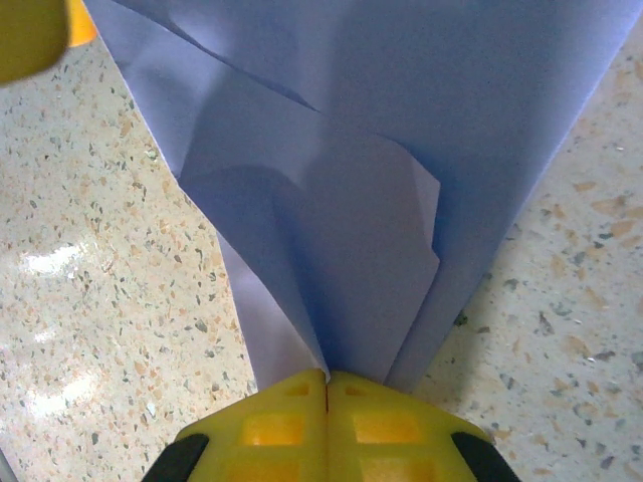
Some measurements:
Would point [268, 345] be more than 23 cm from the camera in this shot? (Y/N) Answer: N.
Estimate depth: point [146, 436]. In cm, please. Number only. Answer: 12.8
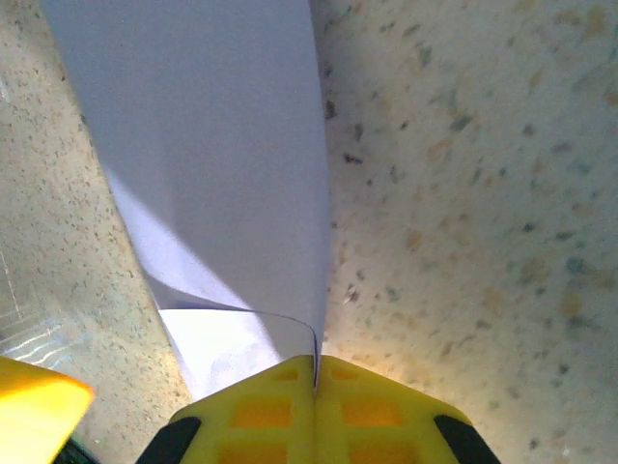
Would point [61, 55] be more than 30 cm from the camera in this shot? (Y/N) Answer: N.
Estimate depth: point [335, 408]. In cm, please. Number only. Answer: 6.6
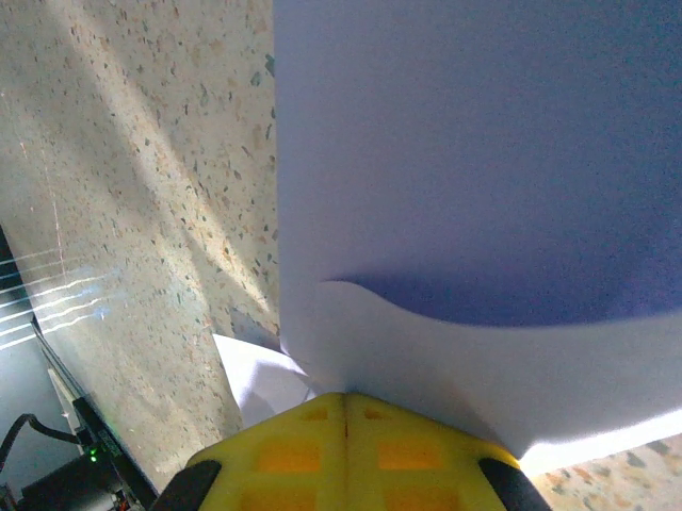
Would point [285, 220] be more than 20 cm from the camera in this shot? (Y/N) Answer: N.
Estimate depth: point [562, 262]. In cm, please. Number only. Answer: 5.2
